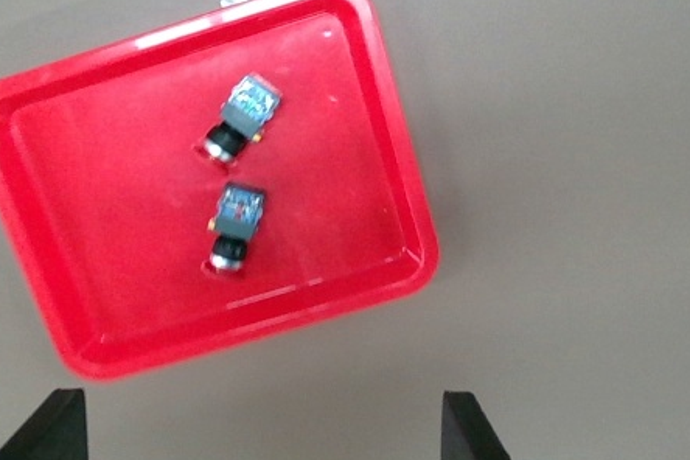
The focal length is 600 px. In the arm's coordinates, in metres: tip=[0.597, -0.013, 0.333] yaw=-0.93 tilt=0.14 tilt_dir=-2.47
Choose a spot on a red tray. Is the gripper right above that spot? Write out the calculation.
Red tray: at (84, 142)
Spot straight below the gripper: (290, 156)
Error right in the image ≈ -0.170 m
Error up in the image ≈ 0.016 m
Image right, in the arm's axes = (cos(yaw), sin(yaw)) = (cos(-0.93), sin(-0.93)) = (0.598, -0.802)
Image up, in the arm's axes = (-sin(yaw), cos(yaw)) = (0.802, 0.598)
Move = error right * image right + error up * image up = -0.170 * (0.598, -0.802) + 0.016 * (0.802, 0.598) = (-0.089, 0.146) m
New position = tip + move = (0.597, -0.013) + (-0.089, 0.146) = (0.508, 0.133) m
Distance to move = sqrt((-0.089)^2 + 0.146^2) = 0.171 m
Lined up (within 0.02 m)? 0.171 >= 0.02, so no
